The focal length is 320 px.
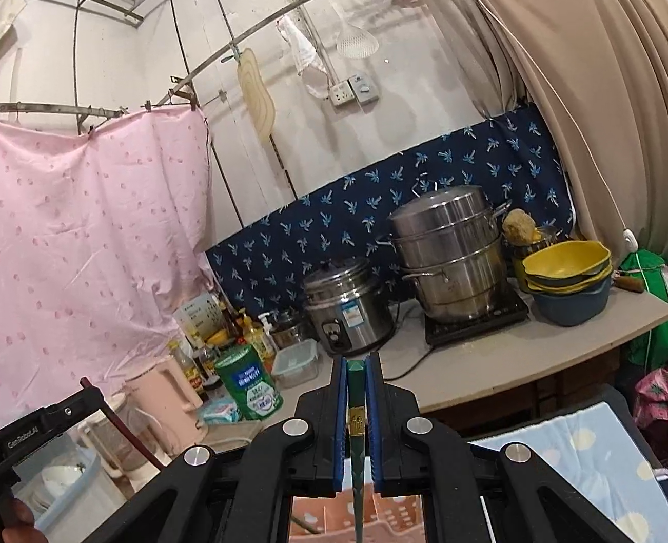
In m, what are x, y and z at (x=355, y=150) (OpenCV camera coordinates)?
(0.080, -0.471, 1.178)

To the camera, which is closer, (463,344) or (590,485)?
(590,485)

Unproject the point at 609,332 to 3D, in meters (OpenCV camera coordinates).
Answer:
(0.588, 0.125, 0.481)

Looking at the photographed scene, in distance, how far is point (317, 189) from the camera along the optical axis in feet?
3.72

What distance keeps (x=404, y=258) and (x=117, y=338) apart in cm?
89.1

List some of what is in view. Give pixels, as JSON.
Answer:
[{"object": "green chopstick", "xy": [357, 465]}]

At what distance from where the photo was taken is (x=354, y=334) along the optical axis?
922mm

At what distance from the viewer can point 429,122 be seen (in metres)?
1.08

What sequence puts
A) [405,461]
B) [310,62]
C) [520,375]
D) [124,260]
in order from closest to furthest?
1. [405,461]
2. [520,375]
3. [310,62]
4. [124,260]

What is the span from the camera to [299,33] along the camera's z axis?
880 millimetres

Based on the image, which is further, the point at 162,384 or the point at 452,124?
the point at 452,124

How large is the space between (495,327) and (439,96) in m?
0.88

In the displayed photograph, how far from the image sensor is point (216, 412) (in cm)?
82.3

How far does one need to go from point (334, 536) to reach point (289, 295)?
3.600ft

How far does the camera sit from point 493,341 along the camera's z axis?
0.69 metres

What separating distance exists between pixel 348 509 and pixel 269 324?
101.5 centimetres

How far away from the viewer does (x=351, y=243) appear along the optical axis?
115.8cm

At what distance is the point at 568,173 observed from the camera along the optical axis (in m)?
0.78
